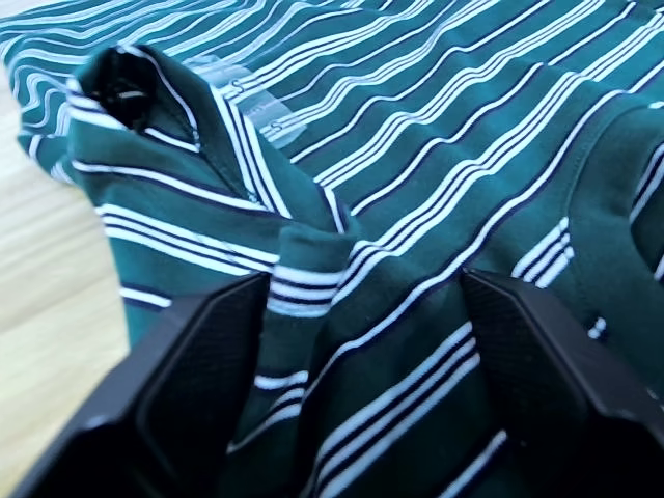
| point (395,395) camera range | 0.082 meters. |
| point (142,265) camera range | 0.101 meters. |
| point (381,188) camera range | 0.121 meters. |
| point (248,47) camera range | 0.178 meters. |
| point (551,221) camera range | 0.105 meters. |
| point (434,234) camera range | 0.107 meters. |
